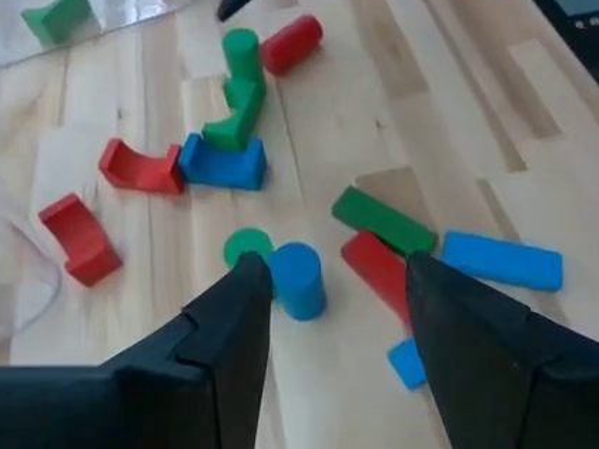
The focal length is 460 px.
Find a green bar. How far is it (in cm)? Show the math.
Position in the image: (358, 208)
Edge pixels: (338, 199), (431, 250)
Apparent size = √((431 − 338)² + (250 − 199)²) = 106 px
Real size ≈ 7.6 cm
Distance = focal length × real size ÷ apparent size = 460 × 7.6 ÷ 106 = 33.0 cm
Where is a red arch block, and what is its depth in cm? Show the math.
Position in the image: (134, 171)
Edge pixels: (100, 162), (178, 169)
Apparent size = √((178 − 100)² + (169 − 162)²) = 78 px
Real size ≈ 6.3 cm
Distance = focal length × real size ÷ apparent size = 460 × 6.3 ÷ 78 = 37.2 cm
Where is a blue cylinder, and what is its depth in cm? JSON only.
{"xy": [295, 265], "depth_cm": 26.6}
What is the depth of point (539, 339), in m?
0.07
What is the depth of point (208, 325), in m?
0.07
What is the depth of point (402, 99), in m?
0.41
